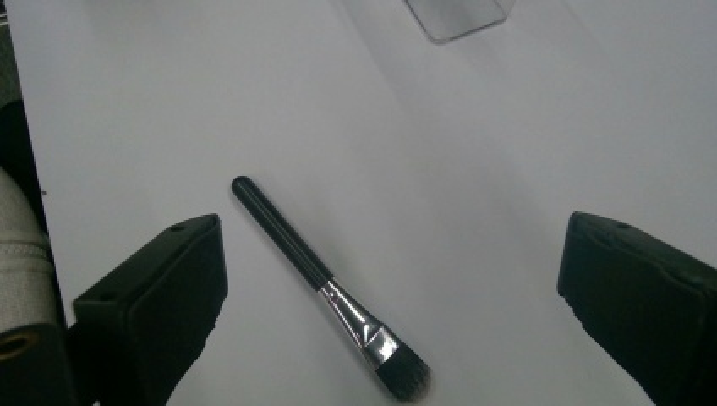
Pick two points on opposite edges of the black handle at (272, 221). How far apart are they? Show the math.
Physical span ~ 7.2 cm
Endpoints: (237, 179), (324, 283)
Apparent span = sqrt((324 - 237)**2 + (283 - 179)**2) = 136 px
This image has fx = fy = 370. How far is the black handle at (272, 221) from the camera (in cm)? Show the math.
Depth = focal length * physical span / apparent span = 370 * 7.2 / 136 = 19.6 cm
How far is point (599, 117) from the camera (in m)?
0.226
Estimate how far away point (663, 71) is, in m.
0.238
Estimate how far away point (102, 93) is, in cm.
22.1
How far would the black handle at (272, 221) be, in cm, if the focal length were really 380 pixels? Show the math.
Depth = focal length * physical span / apparent span = 380 * 7.2 / 136 = 20.1 cm
